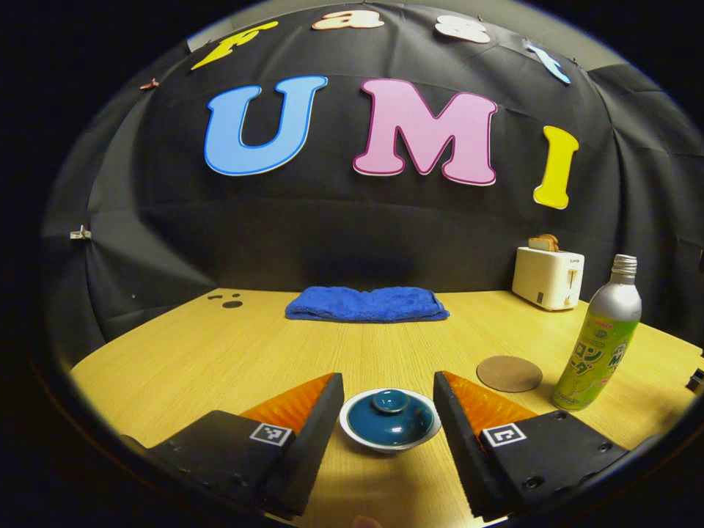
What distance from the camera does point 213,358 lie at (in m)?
0.29

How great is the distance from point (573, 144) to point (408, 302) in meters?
0.82

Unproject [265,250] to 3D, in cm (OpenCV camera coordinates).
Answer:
(-24.5, -4.3, 63.4)

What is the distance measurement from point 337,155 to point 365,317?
43.8 cm

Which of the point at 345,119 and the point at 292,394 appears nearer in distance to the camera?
the point at 292,394

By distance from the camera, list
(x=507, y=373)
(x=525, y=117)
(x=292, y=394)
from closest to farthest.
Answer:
(x=292, y=394), (x=507, y=373), (x=525, y=117)

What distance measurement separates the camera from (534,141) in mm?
460

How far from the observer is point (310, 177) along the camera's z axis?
555 mm

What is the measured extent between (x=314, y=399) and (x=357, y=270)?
54.9 cm

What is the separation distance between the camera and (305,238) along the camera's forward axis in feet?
2.03

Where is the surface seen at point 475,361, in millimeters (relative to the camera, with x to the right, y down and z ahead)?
(174, 162, 284)

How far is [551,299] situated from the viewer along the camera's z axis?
0.44 metres

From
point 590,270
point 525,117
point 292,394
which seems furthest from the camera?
point 590,270

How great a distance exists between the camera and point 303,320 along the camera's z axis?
489 mm

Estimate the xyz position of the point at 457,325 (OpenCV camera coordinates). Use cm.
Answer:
(20.7, 14.2, 42.7)

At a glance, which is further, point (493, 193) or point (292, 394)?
point (493, 193)

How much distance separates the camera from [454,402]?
89 mm

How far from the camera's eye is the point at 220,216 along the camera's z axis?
1.909 feet

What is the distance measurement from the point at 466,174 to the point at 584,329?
536mm

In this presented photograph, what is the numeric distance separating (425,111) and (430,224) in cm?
35.7

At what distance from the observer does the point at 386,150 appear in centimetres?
52.5

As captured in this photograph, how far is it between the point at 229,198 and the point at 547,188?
0.93 meters

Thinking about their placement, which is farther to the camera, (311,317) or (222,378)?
(311,317)
